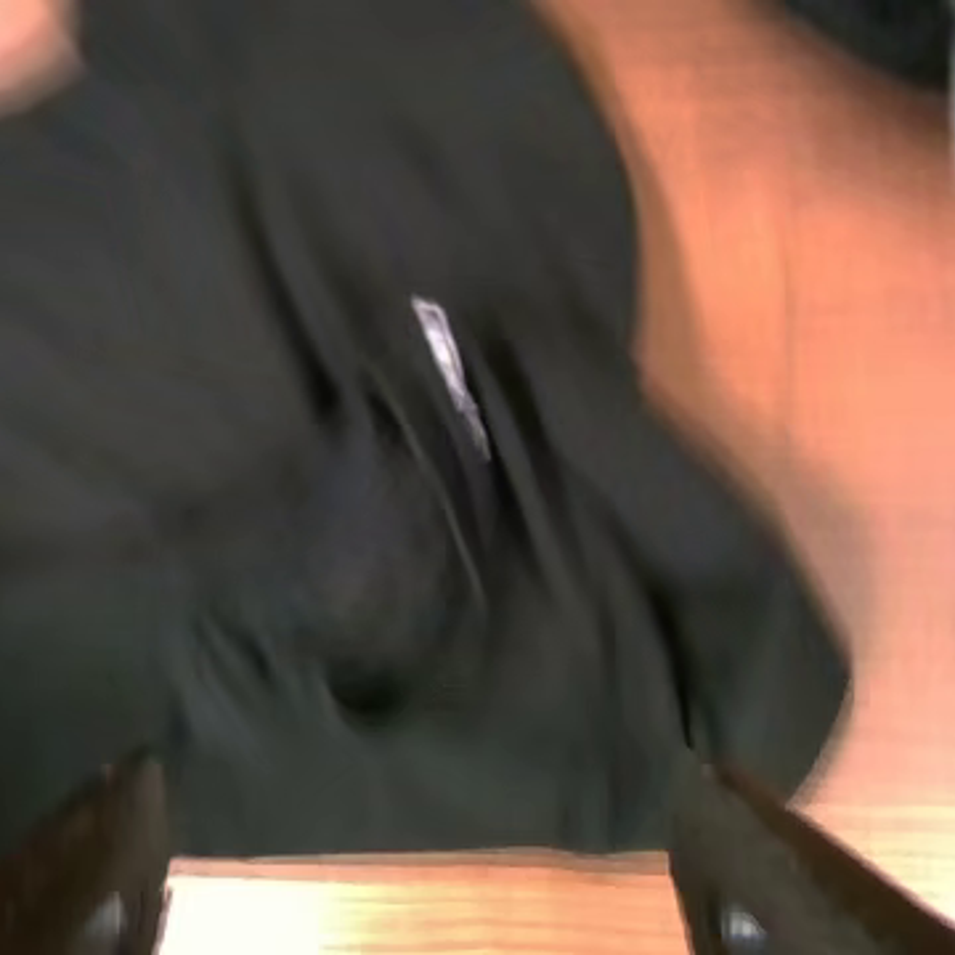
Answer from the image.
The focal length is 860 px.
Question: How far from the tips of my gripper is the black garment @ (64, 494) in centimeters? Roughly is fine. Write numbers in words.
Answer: twenty-eight centimetres

